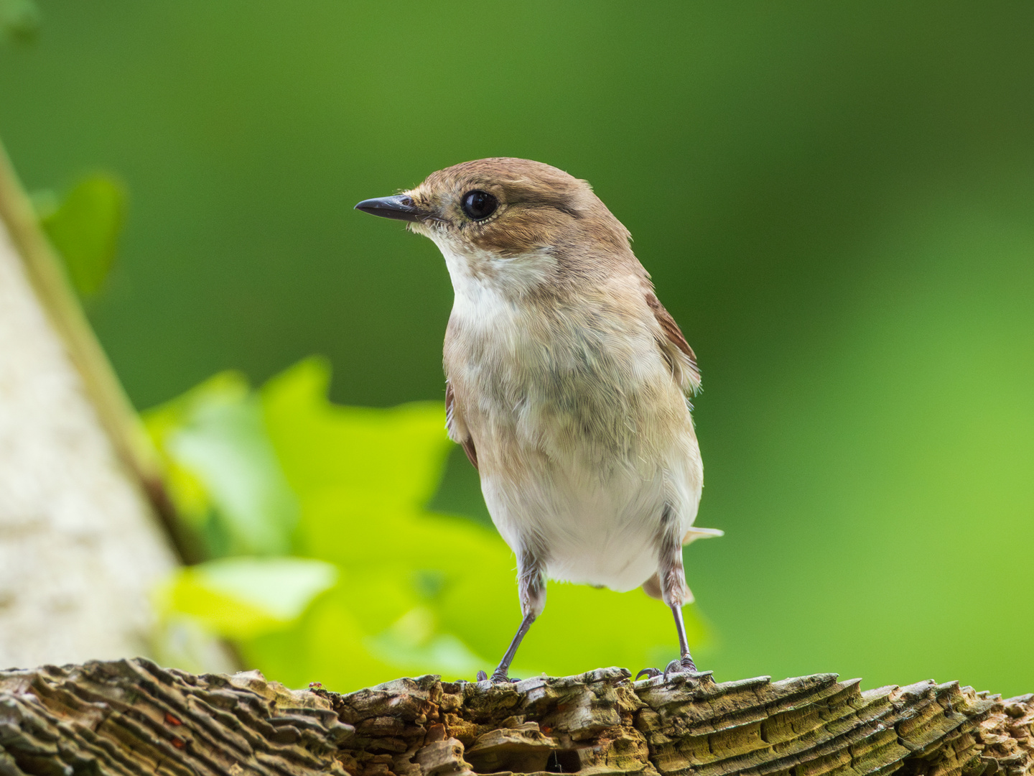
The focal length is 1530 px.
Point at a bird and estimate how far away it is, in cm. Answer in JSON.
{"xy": [563, 385], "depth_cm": 23.0}
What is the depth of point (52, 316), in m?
0.332
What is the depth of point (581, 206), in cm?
24.9
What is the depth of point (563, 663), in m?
0.311
